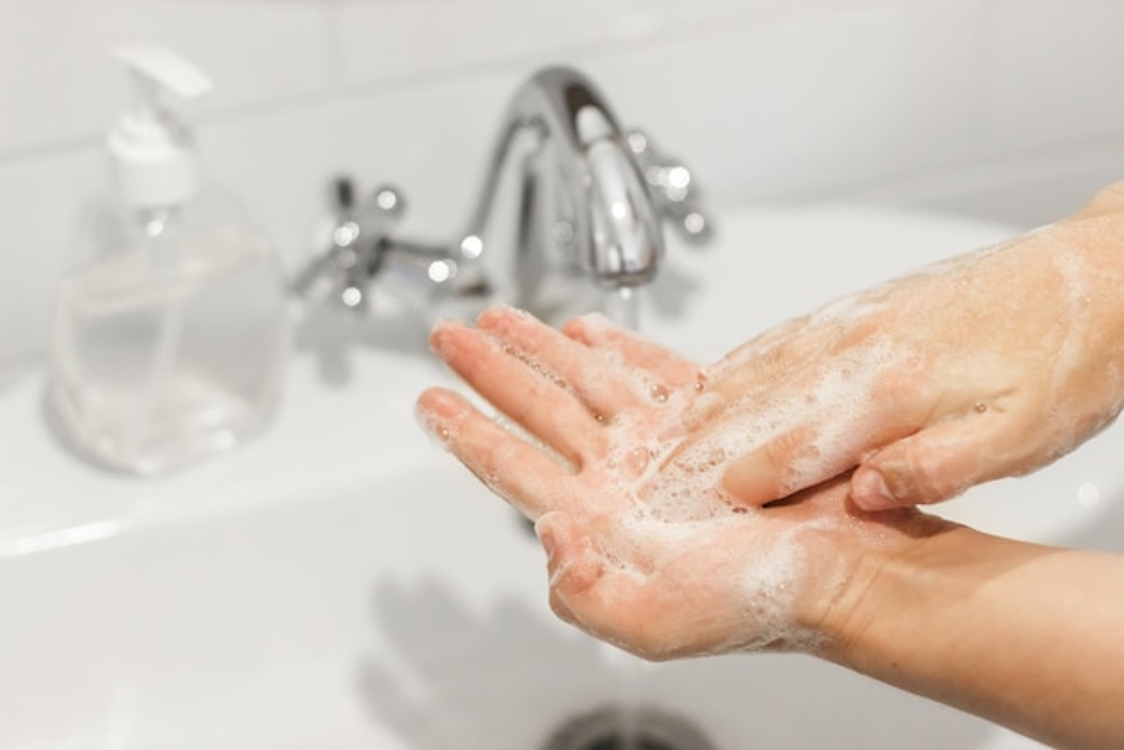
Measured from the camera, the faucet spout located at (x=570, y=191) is 81.7 cm away.
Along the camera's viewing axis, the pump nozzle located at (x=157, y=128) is 80.3 cm out.
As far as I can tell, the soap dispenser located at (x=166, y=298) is 85.4 cm from the camera.
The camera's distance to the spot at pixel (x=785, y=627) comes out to 69.3 cm.
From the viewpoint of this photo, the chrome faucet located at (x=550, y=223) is 91.3 cm away.
